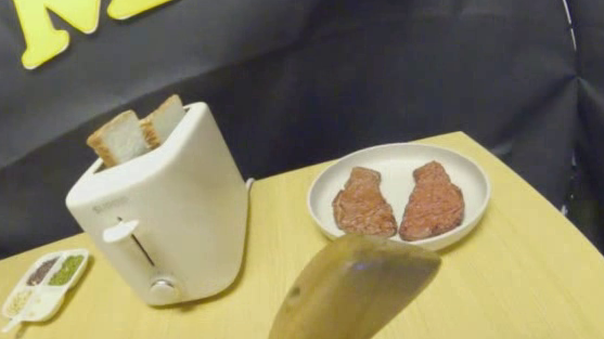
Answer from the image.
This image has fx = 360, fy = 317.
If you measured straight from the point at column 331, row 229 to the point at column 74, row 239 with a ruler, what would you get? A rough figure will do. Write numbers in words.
forty-eight centimetres
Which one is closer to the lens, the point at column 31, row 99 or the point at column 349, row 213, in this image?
the point at column 349, row 213
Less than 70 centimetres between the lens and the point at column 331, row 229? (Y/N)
Y
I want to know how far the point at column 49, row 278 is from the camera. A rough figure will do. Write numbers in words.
forty centimetres
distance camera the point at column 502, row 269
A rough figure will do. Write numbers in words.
twenty-five centimetres
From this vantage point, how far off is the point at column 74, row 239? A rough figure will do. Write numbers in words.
fifty-one centimetres
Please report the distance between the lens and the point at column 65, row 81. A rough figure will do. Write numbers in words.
fifty-two centimetres
